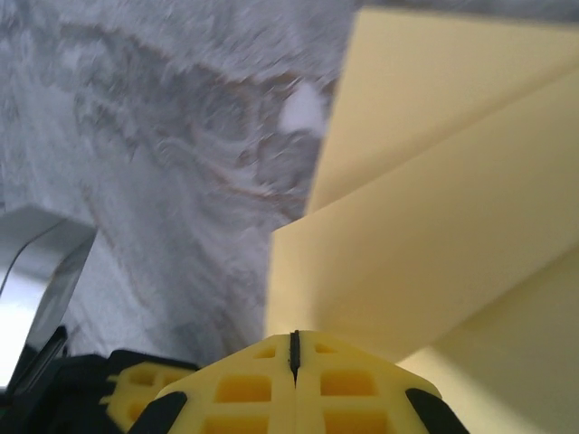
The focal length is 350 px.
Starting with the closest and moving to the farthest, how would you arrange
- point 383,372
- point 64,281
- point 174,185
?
point 383,372 < point 64,281 < point 174,185

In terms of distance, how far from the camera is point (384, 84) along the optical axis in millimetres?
96

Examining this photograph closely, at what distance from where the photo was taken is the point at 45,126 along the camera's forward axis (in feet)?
1.043

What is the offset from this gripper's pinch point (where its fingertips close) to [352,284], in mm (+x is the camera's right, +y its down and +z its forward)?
(16, -17, 3)

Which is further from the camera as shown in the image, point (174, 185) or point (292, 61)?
point (174, 185)

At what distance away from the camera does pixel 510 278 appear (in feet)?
0.255

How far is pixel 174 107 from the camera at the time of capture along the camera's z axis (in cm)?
16.9

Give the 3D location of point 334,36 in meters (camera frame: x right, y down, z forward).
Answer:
(0.013, -0.054, 0.105)

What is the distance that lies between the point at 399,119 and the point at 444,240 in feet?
0.112

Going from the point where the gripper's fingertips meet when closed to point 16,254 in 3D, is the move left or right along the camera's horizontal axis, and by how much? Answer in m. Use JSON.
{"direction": "left", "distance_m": 0.075}

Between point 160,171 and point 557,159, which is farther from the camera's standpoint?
point 160,171

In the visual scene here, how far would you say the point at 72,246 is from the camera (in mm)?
109

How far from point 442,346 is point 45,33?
1.181 ft

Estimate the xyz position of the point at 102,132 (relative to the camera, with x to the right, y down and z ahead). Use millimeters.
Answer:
(-124, -56, 231)

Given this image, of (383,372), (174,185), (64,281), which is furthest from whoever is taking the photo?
(174,185)

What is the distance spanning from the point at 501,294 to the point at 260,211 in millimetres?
85

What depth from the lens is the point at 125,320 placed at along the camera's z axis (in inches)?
9.61

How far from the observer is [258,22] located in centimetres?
12.6

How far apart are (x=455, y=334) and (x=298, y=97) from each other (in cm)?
8.5

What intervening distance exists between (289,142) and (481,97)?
61 mm

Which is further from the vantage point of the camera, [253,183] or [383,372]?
[253,183]

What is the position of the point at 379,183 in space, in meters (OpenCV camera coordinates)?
(0.024, -0.009, 0.095)

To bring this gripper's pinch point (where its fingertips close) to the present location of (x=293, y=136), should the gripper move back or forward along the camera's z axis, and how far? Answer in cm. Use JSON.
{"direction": "forward", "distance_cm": 2.8}

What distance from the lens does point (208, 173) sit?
0.157 m

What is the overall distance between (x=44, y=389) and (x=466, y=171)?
0.152 meters

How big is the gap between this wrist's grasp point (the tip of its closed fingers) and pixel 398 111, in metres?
0.070

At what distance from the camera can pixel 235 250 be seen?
5.92 inches
